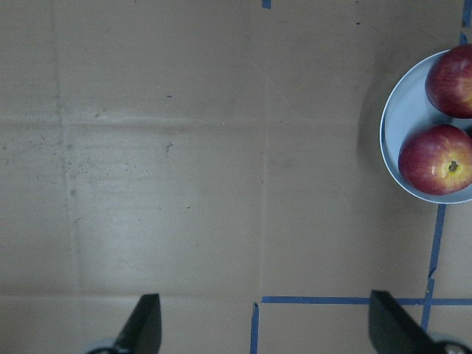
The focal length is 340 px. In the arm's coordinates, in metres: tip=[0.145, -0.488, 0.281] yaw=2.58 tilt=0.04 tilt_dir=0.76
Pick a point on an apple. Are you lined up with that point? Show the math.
Apple: pixel (435, 158)
Where the gripper would land: (249, 193)
Offset right in the image ≈ 0.196 m
Offset up in the image ≈ 0.047 m
Image right, in the arm's axes = (cos(yaw), sin(yaw)) = (cos(2.58), sin(2.58)) = (-0.846, 0.533)
Image up, in the arm's axes = (-sin(yaw), cos(yaw)) = (-0.533, -0.846)
Move = offset right × image right + offset up × image up = 0.196 × (-0.846, 0.533) + 0.047 × (-0.533, -0.846) = (-0.191, 0.065) m
Goal = tip + move = (0.145, -0.488) + (-0.191, 0.065) = (-0.046, -0.423) m
Distance to move = √((-0.191)² + 0.065²) = 0.202 m
Lined up (within 0.02 m)? 0.202 ≥ 0.02, so no
